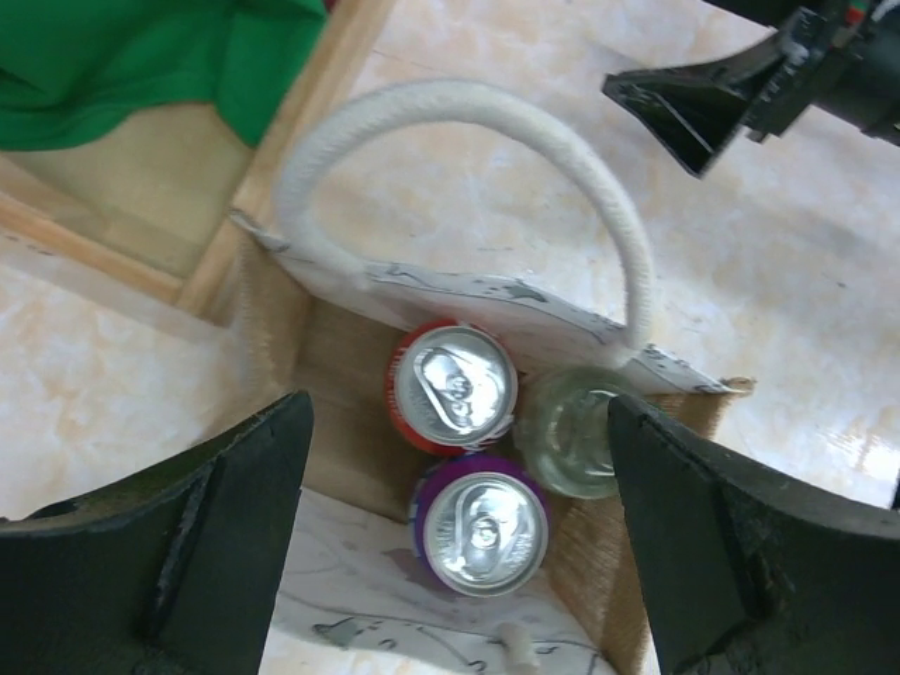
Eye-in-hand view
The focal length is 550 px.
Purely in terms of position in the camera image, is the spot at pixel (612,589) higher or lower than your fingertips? Lower
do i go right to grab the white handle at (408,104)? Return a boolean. False
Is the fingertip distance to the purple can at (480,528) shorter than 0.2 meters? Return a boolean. True
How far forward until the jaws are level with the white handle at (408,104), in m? 0.042
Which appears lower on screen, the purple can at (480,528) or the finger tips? The purple can at (480,528)
